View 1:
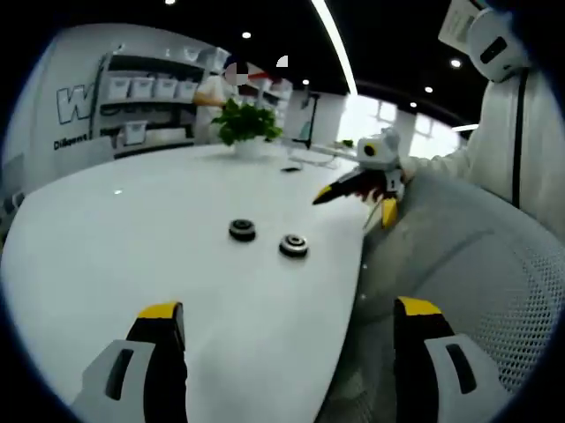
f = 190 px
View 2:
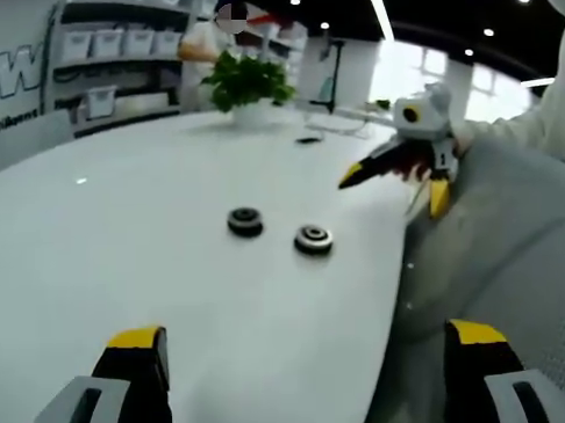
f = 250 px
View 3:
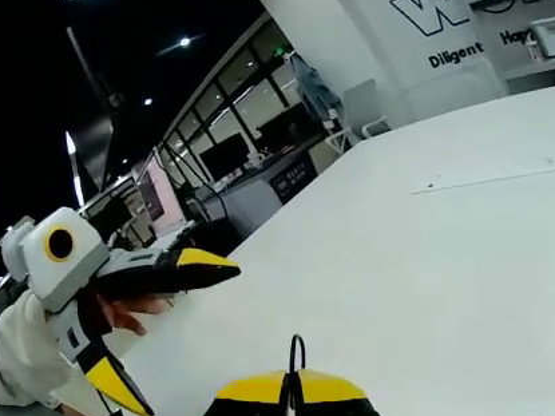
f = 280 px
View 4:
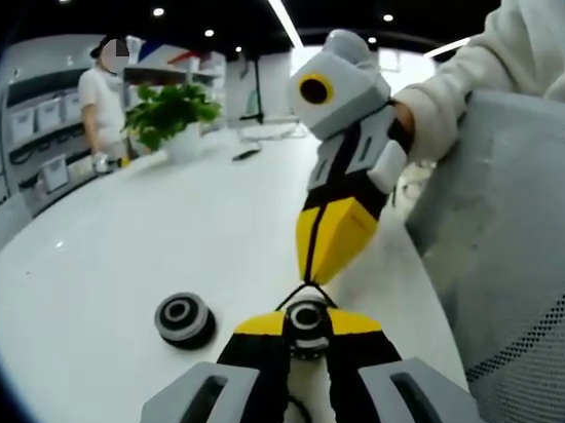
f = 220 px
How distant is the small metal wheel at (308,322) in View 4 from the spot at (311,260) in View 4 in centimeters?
3.8 centimeters

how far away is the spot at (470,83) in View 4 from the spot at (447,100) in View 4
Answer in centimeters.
6.4 centimeters

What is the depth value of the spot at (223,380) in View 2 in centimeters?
13.5 centimeters

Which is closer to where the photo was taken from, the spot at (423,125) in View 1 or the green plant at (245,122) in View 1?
The green plant at (245,122) in View 1

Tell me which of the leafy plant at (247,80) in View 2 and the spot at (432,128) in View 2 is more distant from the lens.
The leafy plant at (247,80) in View 2

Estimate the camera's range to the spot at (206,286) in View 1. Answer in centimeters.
18.8 centimeters

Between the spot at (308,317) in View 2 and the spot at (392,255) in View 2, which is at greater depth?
The spot at (392,255) in View 2

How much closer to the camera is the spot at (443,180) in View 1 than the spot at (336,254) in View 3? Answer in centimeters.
19.5 centimeters

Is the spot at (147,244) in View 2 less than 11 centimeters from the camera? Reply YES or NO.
NO

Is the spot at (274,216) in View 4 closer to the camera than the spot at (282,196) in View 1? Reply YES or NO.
YES

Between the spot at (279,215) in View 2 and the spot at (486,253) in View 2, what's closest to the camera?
The spot at (486,253) in View 2

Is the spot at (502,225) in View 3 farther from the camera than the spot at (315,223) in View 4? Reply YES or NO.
YES

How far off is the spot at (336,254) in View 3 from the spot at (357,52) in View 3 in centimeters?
228.4 centimeters

